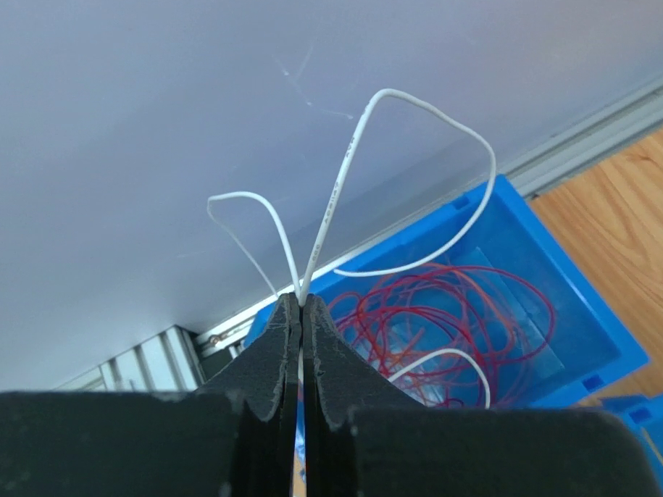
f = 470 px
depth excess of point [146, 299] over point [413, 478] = 366 millimetres
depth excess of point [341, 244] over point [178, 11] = 289 millimetres
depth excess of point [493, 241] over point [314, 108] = 99 millimetres
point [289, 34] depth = 237 millimetres
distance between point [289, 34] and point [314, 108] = 60 millimetres
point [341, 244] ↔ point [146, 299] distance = 199 millimetres
